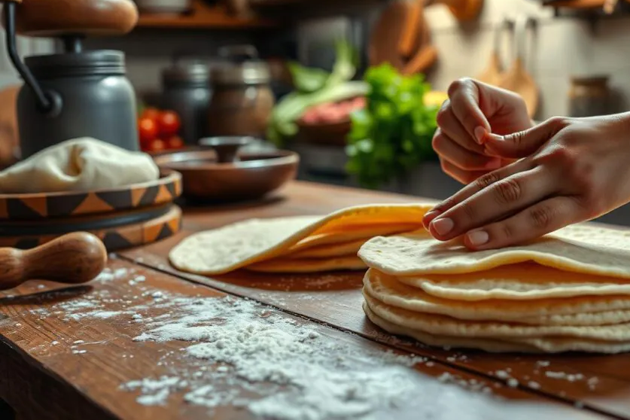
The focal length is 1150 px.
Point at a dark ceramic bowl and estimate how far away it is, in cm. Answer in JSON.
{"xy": [229, 173], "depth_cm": 130.8}
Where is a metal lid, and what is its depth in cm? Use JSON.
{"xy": [77, 64], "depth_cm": 118.9}
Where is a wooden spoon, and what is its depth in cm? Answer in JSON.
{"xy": [519, 71], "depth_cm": 207.1}
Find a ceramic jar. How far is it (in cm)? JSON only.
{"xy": [239, 95], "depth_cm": 210.8}
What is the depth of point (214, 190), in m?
1.321
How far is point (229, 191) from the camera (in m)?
1.324
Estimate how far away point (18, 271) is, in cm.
95.3
